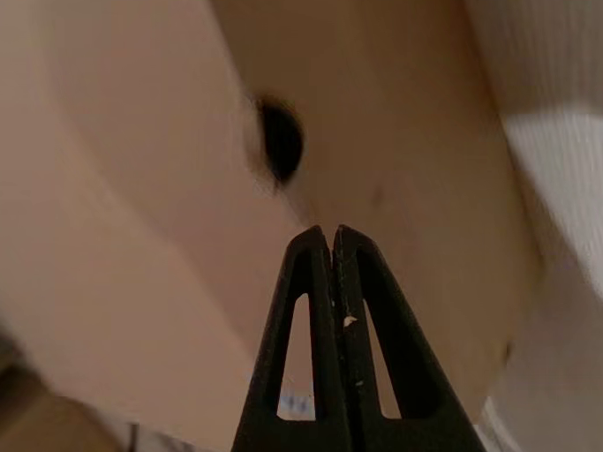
**Question:** Estimate how far from the lens the surface at (303,44) is. (in cm) Answer in JSON.
**Answer:** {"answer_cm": 17.8}

**Question:** Estimate how far from the lens the surface at (427,135) is. (in cm) Answer in JSON.
**Answer:** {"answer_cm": 23.2}

**Question:** Estimate how far from the lens the surface at (428,297) is. (in cm) Answer in JSON.
**Answer:** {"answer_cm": 22.6}

